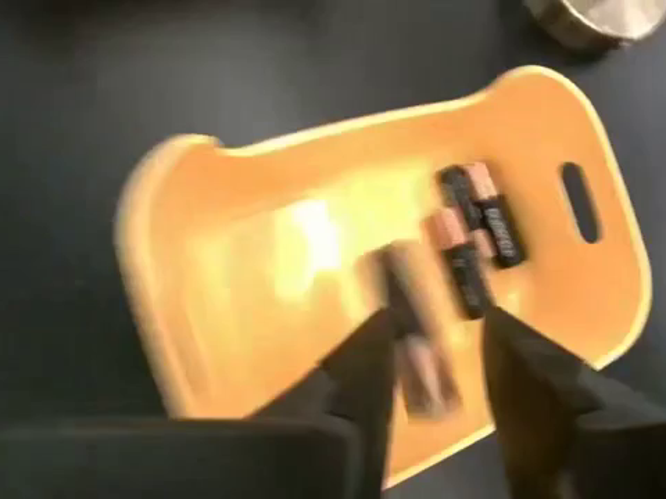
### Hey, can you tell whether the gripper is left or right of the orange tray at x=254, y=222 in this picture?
right

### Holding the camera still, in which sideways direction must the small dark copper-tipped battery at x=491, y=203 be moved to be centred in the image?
left

